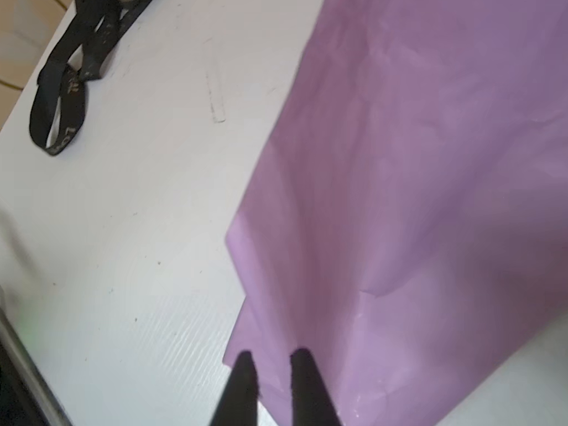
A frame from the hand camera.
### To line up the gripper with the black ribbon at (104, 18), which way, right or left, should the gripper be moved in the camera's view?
left

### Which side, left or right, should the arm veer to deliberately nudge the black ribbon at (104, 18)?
left

